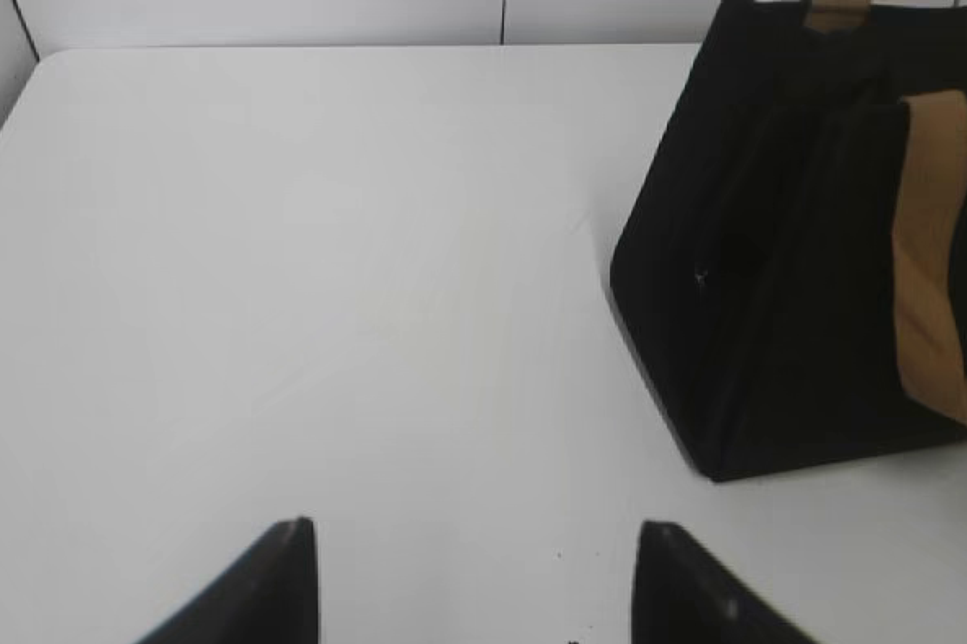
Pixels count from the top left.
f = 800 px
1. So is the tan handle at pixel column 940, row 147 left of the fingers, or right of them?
right
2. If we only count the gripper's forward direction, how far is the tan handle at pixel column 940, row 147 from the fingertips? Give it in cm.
22
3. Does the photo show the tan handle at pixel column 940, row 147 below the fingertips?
no
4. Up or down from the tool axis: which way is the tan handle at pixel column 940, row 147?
up
